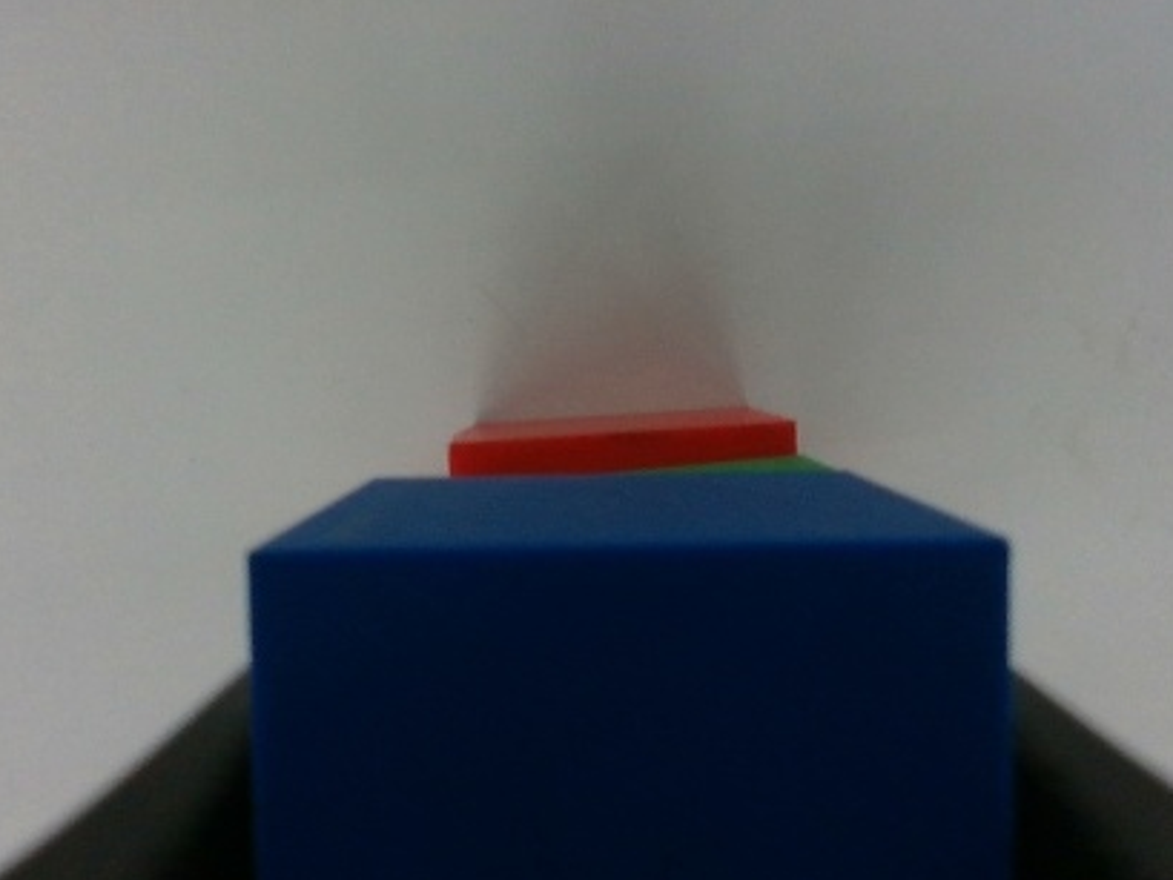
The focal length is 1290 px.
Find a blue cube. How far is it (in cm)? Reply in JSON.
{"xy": [635, 686], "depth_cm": 11.0}
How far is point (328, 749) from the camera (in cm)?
11.0
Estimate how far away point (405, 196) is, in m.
0.220
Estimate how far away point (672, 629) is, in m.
0.111
